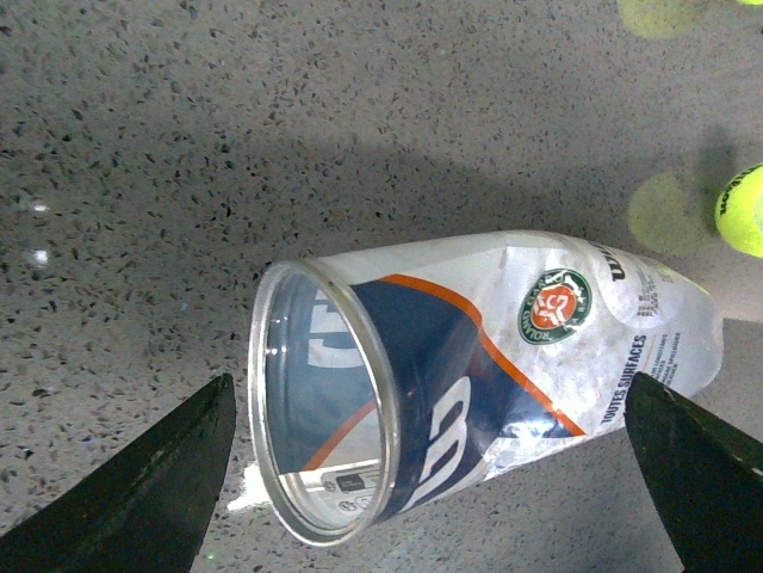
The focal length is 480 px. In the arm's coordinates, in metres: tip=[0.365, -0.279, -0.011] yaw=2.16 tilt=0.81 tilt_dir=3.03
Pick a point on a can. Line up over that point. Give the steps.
Can: pixel (377, 375)
Spot straight below the gripper: (417, 392)
Gap right in the image ~ -0.011 m
Gap up in the image ~ 0.004 m
Image right, in the arm's axes = (cos(yaw), sin(yaw)) = (cos(2.16), sin(2.16)) = (-0.556, 0.831)
Image up, in the arm's axes = (-sin(yaw), cos(yaw)) = (-0.831, -0.556)
Move = gap right * image right + gap up * image up = -0.011 * (-0.556, 0.831) + 0.004 * (-0.831, -0.556) = (0.003, -0.011) m
Target = tip + move = (0.365, -0.279) + (0.003, -0.011) = (0.368, -0.290) m
Length of the move = sqrt(0.003**2 + (-0.011)**2) = 0.011 m
Lined up already (within 0.02 m)? 0.011 < 0.02, so yes
